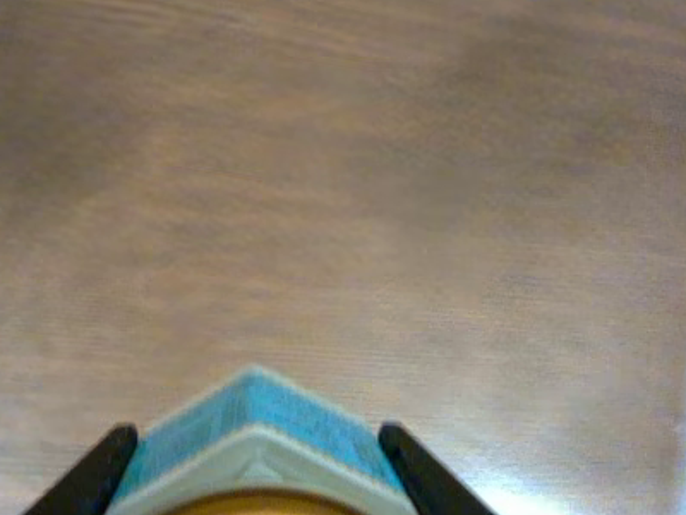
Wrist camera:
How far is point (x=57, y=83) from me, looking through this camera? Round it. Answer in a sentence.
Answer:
Along the camera's viewing axis, point (x=57, y=83) is 6 inches out.
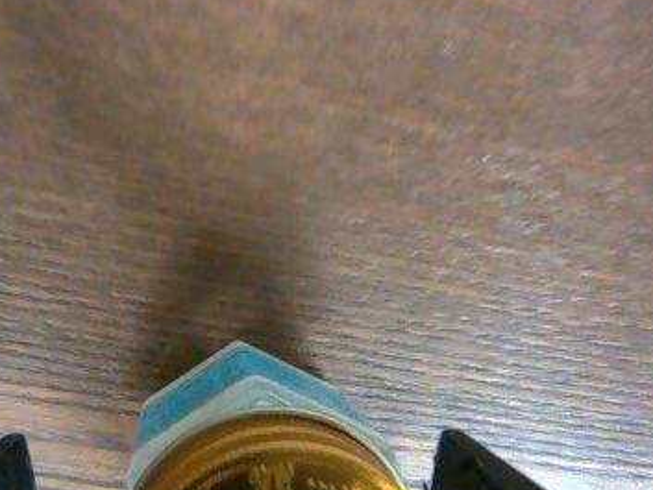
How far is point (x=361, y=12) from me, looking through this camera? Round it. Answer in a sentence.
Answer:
Along the camera's viewing axis, point (x=361, y=12) is 5 inches out.
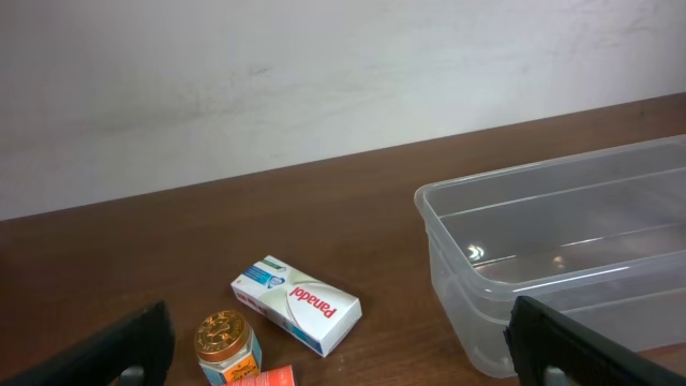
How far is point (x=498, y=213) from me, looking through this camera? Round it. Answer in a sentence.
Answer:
Along the camera's viewing axis, point (x=498, y=213) is 13 inches out.
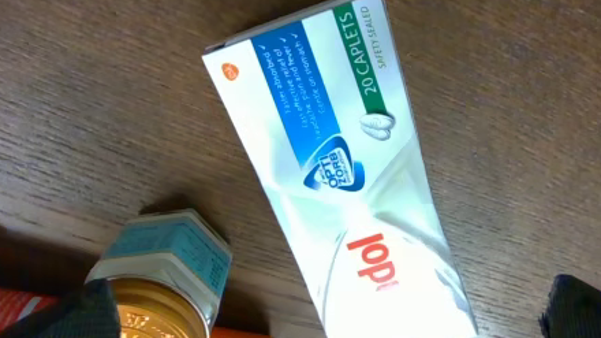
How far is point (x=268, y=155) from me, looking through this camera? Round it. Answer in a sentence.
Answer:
Along the camera's viewing axis, point (x=268, y=155) is 5 inches out.
